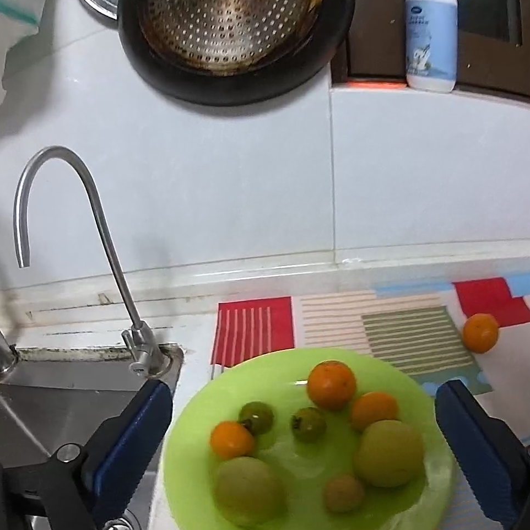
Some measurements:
Question: With an aperture of 20 mm, is the gripper wide enough for the orange at (330, 380)? Return a boolean.
Answer: False

Question: Reply with right or left: which side of the patterned cloth at (410, 325) is the orange at (330, 380) on in the image?
Answer: left

